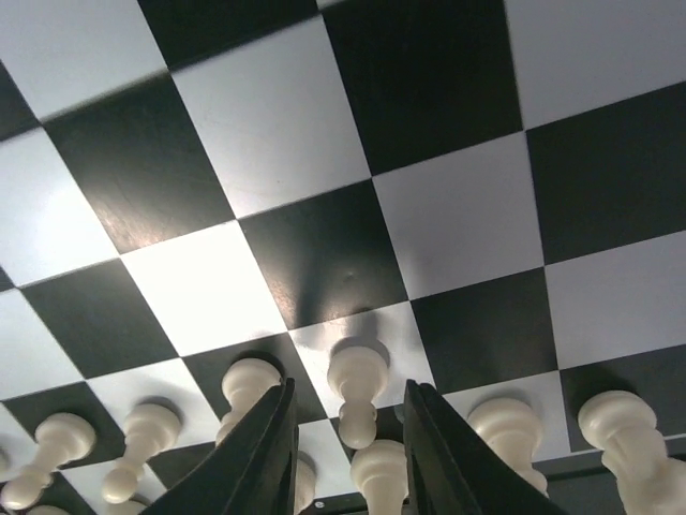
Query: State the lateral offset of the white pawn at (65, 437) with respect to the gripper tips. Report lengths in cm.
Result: 8.3 centimetres left
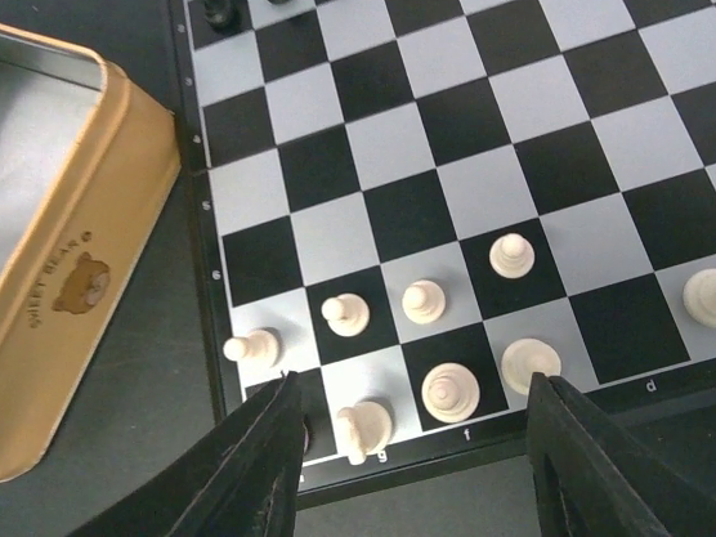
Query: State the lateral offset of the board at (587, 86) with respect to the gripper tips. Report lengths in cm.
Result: 7.0 centimetres right
